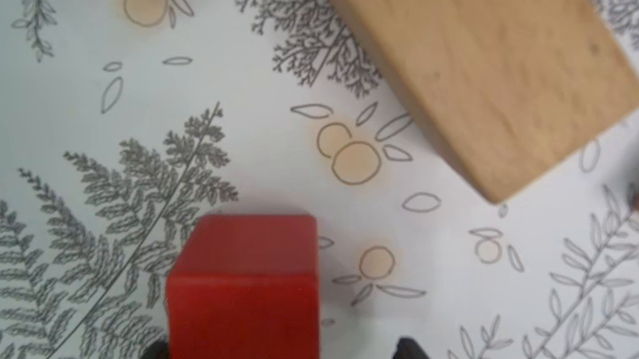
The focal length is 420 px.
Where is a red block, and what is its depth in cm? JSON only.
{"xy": [246, 270], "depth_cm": 7.7}
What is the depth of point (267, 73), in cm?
9.8
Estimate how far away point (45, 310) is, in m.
0.11
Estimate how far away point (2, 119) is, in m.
0.10
